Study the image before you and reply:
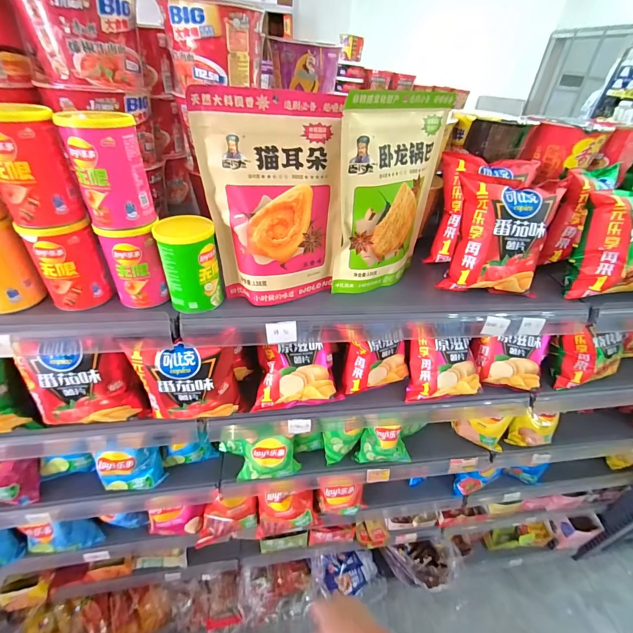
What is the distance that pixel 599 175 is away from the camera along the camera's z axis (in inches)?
21.53

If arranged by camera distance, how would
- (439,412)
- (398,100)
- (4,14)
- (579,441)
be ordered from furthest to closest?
(579,441) > (439,412) > (4,14) > (398,100)

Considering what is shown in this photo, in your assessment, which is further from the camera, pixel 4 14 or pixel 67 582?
pixel 67 582

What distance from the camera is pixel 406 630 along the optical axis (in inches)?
47.90

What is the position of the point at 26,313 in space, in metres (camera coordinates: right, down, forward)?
(-0.376, -0.006, 0.456)

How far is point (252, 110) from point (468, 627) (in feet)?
5.905

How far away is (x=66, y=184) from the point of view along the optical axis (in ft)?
1.242

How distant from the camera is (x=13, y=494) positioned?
0.654 m

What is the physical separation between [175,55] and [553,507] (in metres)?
1.574

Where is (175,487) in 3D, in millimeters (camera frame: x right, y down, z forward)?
(-300, 366, 747)

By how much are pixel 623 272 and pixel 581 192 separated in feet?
0.478

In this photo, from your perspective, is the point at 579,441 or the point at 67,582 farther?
the point at 579,441

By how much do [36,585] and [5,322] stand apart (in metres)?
0.833

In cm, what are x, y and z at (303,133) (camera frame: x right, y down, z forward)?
(-1.4, -21.5, 38.2)

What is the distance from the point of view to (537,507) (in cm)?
112.5

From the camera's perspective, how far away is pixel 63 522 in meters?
0.757

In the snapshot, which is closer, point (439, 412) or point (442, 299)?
point (442, 299)

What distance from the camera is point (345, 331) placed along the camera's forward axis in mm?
591

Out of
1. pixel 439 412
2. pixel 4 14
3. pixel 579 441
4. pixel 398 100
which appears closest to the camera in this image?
pixel 398 100

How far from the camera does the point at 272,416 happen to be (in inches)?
24.49

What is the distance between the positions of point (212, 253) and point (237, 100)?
6.84 inches

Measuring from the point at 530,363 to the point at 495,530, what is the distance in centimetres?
100.5

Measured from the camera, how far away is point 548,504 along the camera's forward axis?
1108 mm
